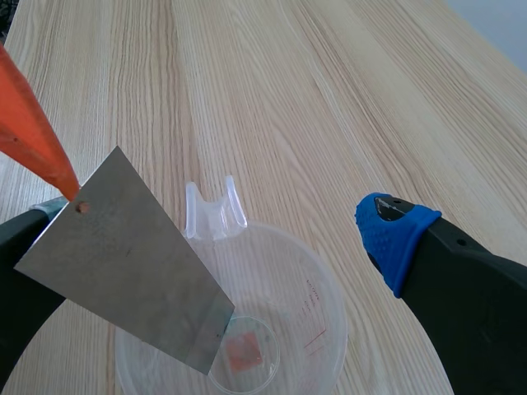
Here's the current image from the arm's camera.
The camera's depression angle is 56 deg.
